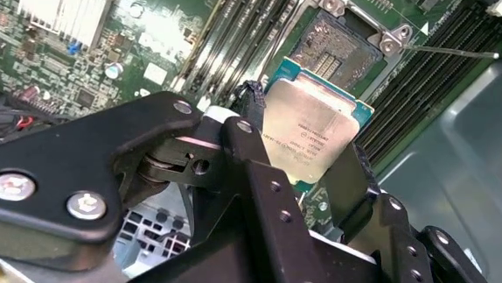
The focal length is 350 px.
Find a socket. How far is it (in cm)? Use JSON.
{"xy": [339, 46], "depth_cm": 22.5}
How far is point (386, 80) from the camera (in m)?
0.238
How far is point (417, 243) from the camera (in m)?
0.102
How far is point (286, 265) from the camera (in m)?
0.067
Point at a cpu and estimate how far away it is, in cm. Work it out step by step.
Location: (313, 128)
Edges: (265, 103), (343, 150)
Apparent size = √((343 - 265)² + (150 - 103)²) = 91 px
Actual size ≈ 4.1 cm
Distance = focal length × actual size / apparent size = 350 × 4.1 / 91 = 15.8 cm
